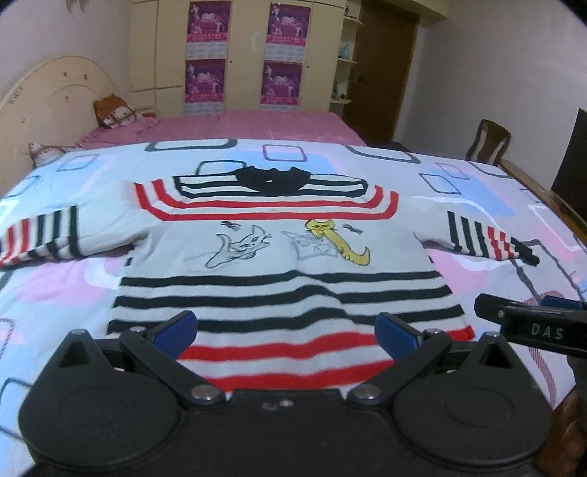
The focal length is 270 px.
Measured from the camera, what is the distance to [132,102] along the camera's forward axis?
2.03 m

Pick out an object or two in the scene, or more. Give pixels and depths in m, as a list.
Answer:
- patterned bedspread (73, 290): 0.256 m
- small striped sweater (279, 257): 0.348 m

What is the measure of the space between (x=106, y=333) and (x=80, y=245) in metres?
0.15

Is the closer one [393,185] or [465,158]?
[393,185]

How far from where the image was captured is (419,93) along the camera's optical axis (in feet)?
8.80

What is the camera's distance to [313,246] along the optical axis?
37.1 cm

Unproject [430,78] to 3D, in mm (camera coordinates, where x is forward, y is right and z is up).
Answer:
(2443, 1684, 1973)

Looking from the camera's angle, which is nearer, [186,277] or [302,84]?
[186,277]

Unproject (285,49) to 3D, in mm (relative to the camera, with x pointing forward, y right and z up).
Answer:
(2083, -15, 1849)

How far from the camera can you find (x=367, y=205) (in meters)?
0.48

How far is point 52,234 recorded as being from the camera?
12.31 inches

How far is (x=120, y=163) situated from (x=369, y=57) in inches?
121.50

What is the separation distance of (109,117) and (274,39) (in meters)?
1.61

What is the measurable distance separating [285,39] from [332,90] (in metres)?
0.83

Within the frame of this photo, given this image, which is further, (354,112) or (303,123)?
(354,112)

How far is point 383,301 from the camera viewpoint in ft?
1.00

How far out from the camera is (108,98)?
147.0cm

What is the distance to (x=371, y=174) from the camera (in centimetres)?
61.4
